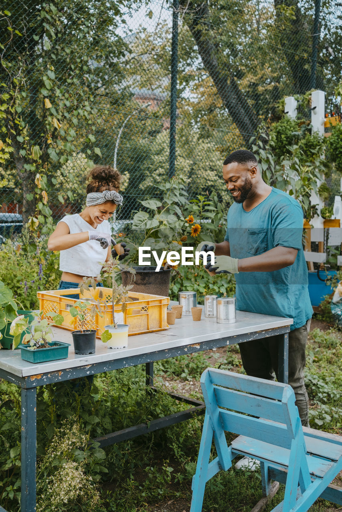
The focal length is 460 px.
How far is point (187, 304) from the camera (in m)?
2.740
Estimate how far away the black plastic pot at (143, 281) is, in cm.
261.5
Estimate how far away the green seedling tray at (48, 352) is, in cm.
165.7
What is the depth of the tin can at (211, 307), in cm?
260.5
